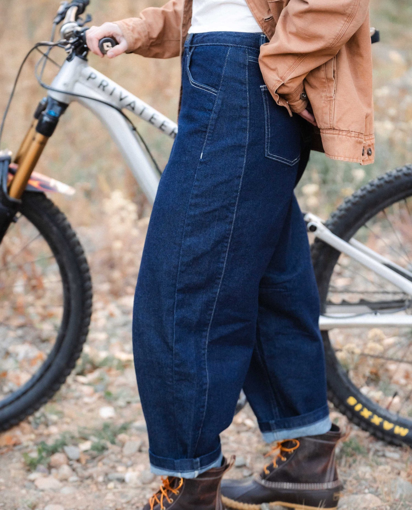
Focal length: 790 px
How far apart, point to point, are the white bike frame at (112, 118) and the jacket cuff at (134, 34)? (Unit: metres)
0.243 metres

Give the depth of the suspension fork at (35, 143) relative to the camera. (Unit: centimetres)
201.5 centimetres

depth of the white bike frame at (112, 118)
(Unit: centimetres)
201.2 centimetres

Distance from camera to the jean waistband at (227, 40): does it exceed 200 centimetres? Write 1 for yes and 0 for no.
0

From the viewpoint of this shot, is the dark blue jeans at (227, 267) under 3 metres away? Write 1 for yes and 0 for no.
1

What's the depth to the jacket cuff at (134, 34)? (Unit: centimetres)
184.9 centimetres

